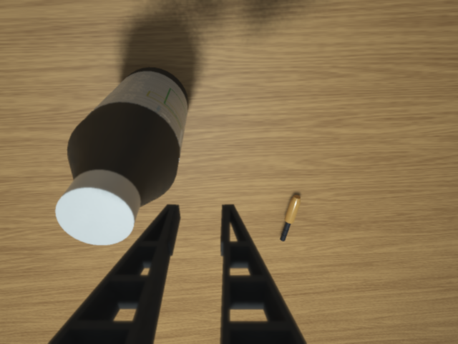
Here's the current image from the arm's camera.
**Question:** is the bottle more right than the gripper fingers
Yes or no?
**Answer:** No.

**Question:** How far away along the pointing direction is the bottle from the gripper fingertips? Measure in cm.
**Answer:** Roughly 2.1 cm.

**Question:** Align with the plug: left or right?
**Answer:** Right.

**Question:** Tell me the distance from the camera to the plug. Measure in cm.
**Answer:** Roughly 30.2 cm.

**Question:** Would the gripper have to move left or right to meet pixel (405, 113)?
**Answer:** Right.

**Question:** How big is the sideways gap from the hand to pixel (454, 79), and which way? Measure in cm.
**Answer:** Right 20.6 cm.

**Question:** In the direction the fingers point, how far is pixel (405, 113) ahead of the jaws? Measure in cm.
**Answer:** Roughly 15.9 cm.

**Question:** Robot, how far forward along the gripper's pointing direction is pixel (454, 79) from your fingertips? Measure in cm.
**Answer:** Roughly 16.2 cm.

